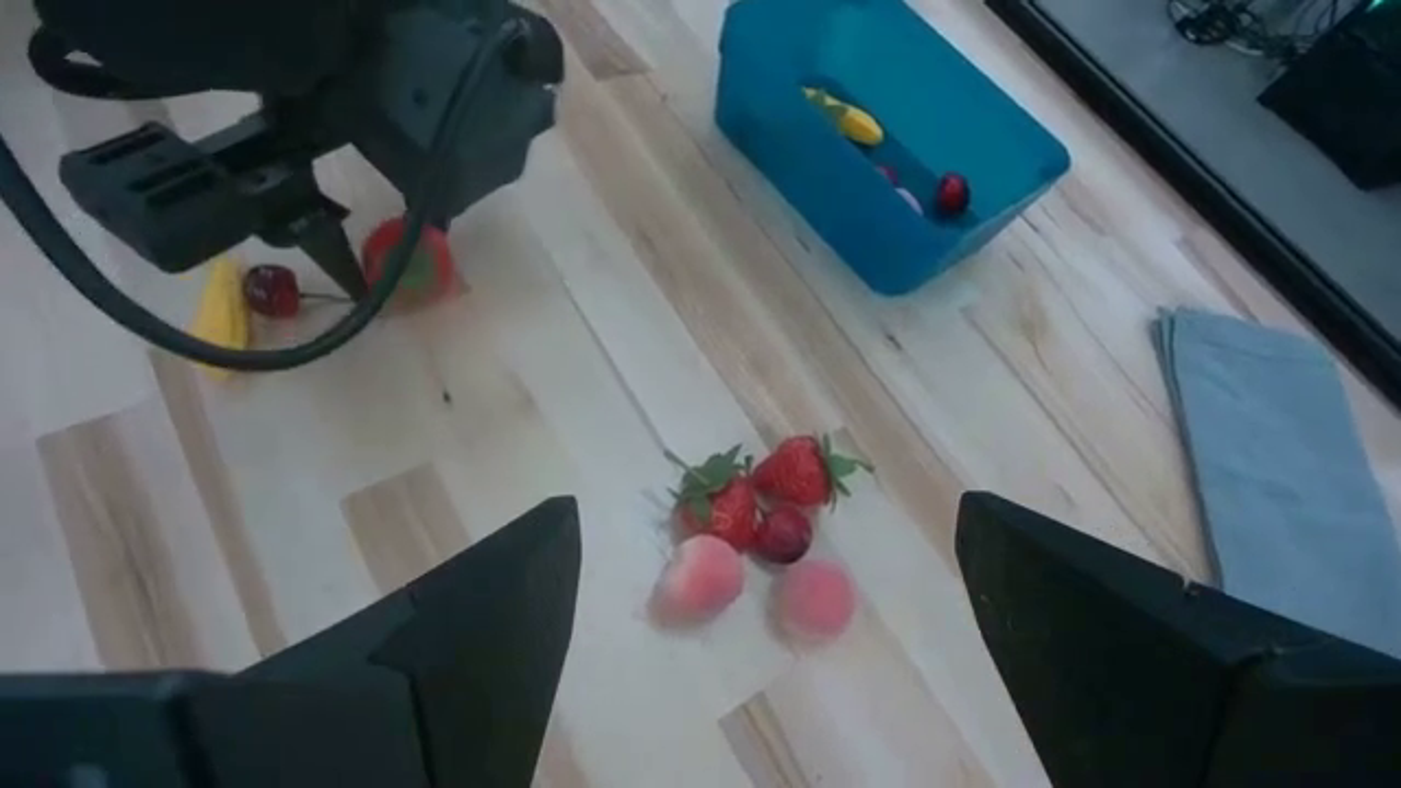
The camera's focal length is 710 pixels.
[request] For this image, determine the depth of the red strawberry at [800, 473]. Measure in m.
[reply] approx. 0.311 m
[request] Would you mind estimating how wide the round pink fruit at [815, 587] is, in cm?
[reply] approx. 3.2 cm
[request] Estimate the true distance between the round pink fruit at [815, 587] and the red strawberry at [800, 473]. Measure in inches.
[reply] approx. 1.9 in
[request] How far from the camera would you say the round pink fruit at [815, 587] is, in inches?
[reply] approx. 11.5 in
